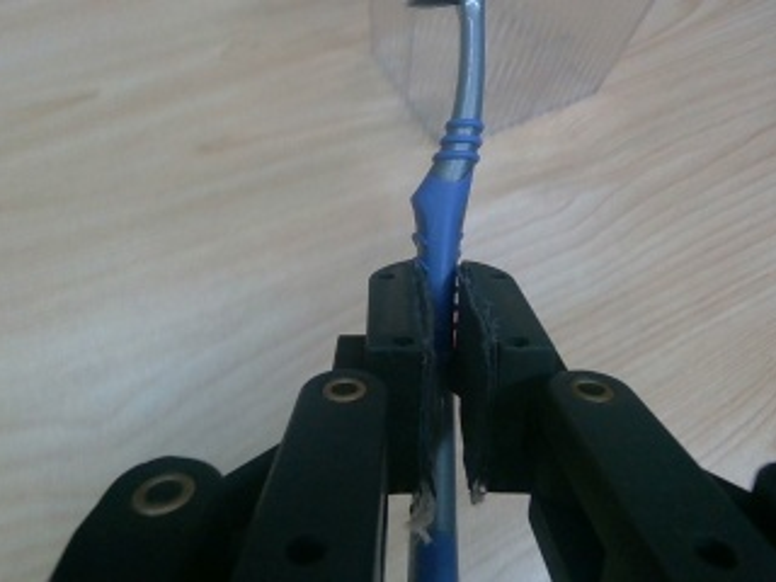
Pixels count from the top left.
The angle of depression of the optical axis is 65 degrees.
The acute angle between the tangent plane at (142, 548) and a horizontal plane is 43 degrees.
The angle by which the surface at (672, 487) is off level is 43 degrees.
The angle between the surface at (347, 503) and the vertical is 47 degrees.
